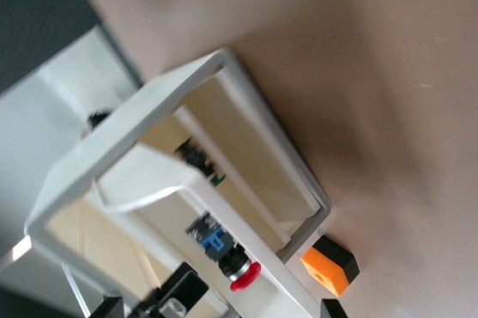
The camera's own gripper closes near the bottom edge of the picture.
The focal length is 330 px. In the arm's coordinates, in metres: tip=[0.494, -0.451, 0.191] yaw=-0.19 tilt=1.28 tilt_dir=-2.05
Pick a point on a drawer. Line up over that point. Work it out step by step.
Drawer: pixel (267, 264)
Going straight down, the gripper lands at: (440, 74)
Offset right in the image ≈ -0.003 m
Offset up in the image ≈ -0.091 m
Image right, in the arm's axes = (cos(yaw), sin(yaw)) = (cos(-0.19), sin(-0.19)) = (0.982, -0.189)
Image up, in the arm's axes = (-sin(yaw), cos(yaw)) = (0.189, 0.982)
Move = offset right × image right + offset up × image up = -0.003 × (0.982, -0.189) + (-0.091) × (0.189, 0.982) = (-0.020, -0.089) m
Goal = tip + move = (0.494, -0.451) + (-0.020, -0.089) = (0.474, -0.540) m
Length of the move = √((-0.020)² + (-0.089)²) = 0.091 m
Lined up before the move (within 0.02 m)? 0.091 ≥ 0.02, so no
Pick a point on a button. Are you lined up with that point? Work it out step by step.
Button: pixel (231, 257)
Going straight down, the gripper lands at: (440, 74)
Offset right in the image ≈ -0.033 m
Offset up in the image ≈ -0.150 m
Image right, in the arm's axes = (cos(yaw), sin(yaw)) = (cos(-0.19), sin(-0.19)) = (0.982, -0.189)
Image up, in the arm's axes = (-sin(yaw), cos(yaw)) = (0.189, 0.982)
Move = offset right × image right + offset up × image up = -0.033 × (0.982, -0.189) + (-0.150) × (0.189, 0.982) = (-0.061, -0.141) m
Goal = tip + move = (0.494, -0.451) + (-0.061, -0.141) = (0.433, -0.592) m
Length of the move = √((-0.061)² + (-0.141)²) = 0.154 m
Lined up (within 0.02 m)? 0.154 ≥ 0.02, so no
